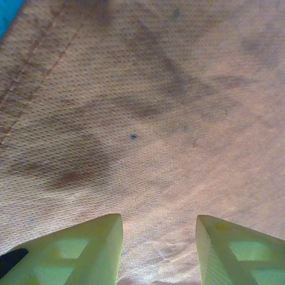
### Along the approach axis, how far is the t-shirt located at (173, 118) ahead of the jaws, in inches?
1.3 in

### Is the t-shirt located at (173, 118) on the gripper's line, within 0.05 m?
Yes

